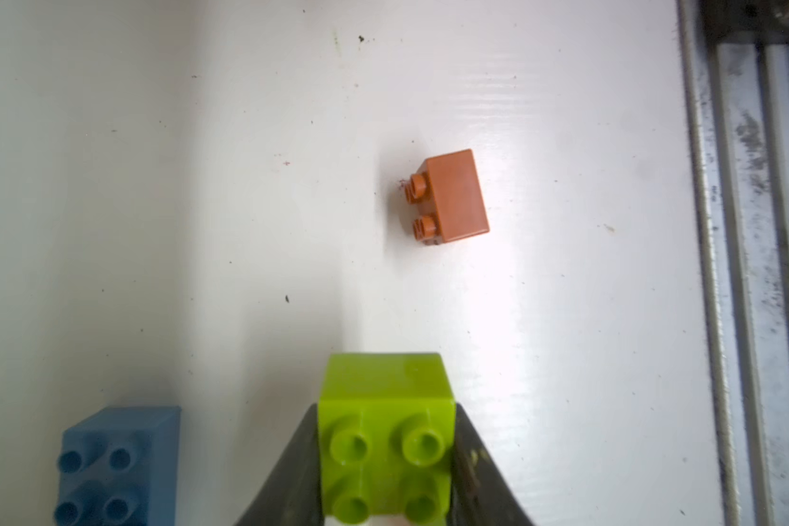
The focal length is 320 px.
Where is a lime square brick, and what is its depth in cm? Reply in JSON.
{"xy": [385, 405], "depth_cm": 7.5}
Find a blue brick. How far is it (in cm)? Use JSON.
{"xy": [119, 449], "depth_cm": 11.5}
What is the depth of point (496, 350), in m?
0.151
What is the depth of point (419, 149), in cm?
15.3
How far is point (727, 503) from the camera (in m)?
0.157
